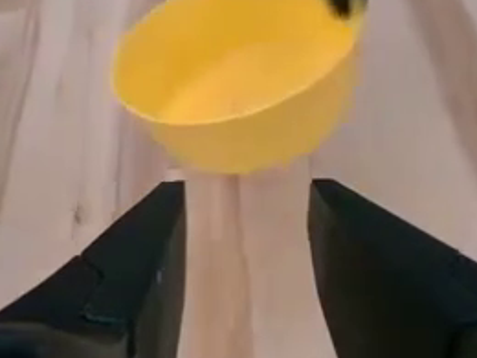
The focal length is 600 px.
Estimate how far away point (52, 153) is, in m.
0.41
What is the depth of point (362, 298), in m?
0.08
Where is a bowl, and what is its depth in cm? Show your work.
Pixel: (233, 92)
Edges: (112, 68), (354, 68)
Size in pixels = 354 - 112 = 242 px
Actual size ≈ 11.3 cm
Distance = focal length × actual size / size in pixels = 600 × 11.3 / 242 = 28.0 cm
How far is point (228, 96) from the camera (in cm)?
30.4
